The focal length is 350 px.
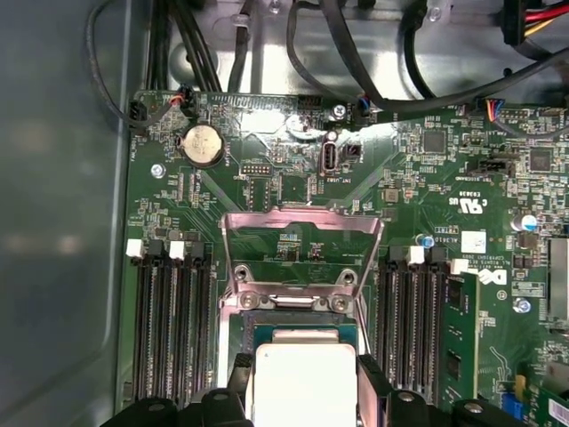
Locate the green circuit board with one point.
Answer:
[427,205]

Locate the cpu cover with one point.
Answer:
(302, 220)

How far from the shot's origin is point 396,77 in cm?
20.2

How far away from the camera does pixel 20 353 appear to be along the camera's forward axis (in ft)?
0.381

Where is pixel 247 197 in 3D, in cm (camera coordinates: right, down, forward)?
(-2.0, -1.1, 18.6)

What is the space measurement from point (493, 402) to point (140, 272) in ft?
0.645

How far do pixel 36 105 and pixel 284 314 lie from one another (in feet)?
0.428

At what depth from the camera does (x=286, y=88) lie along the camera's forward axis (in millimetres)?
203

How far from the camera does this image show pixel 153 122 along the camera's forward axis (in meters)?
0.172

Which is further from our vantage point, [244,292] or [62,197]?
[244,292]

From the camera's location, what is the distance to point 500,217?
18.6 cm

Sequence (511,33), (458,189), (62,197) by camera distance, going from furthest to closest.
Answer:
(458,189) → (511,33) → (62,197)

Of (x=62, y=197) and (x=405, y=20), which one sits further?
(x=405, y=20)

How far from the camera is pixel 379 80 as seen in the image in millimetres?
203

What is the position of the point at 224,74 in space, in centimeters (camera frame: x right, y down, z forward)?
(-3.5, -8.4, 20.4)

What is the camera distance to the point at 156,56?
0.671 feet

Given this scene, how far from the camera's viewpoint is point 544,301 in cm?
18.5

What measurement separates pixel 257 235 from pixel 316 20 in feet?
0.423

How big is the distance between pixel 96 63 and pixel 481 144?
193 millimetres
